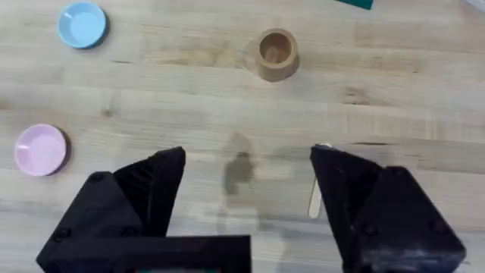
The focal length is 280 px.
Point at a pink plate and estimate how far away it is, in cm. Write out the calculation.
Location: (40, 149)
Endpoints: (14, 150), (70, 150)
Size in pixels = 70 − 14 = 56 px
True size ≈ 8.2 cm
Distance = focal length × true size ÷ size in pixels = 280 × 8.2 ÷ 56 = 41.0 cm
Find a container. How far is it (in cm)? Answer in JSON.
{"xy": [274, 53], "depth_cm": 42.1}
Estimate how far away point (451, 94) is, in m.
0.415
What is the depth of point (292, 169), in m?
0.410
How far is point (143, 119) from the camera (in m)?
0.429
